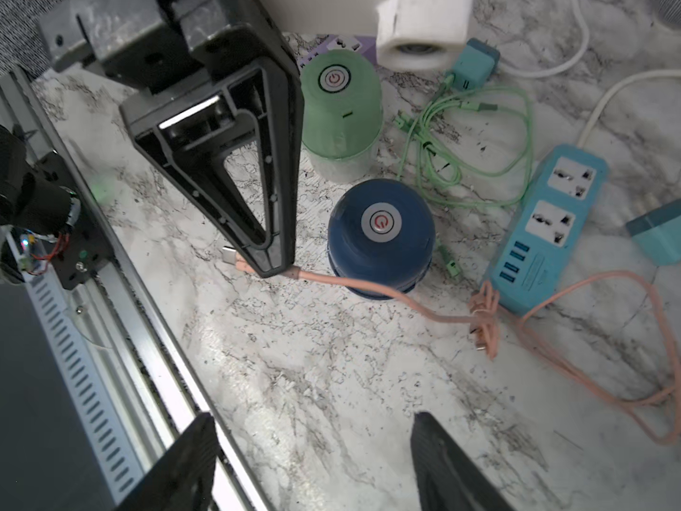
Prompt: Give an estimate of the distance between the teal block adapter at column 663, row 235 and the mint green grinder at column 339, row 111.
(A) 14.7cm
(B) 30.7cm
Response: (B)

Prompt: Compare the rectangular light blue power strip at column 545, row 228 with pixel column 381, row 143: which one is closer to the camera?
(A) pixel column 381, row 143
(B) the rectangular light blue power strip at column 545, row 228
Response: (B)

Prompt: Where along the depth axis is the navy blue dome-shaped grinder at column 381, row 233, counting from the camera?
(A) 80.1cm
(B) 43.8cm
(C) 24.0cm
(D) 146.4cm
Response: (C)

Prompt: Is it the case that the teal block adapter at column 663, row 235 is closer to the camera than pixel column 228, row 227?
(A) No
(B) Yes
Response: (A)

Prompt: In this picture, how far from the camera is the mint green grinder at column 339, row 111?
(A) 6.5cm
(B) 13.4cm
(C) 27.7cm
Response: (C)

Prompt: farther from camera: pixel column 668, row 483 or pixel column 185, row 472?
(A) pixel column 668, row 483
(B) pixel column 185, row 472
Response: (A)

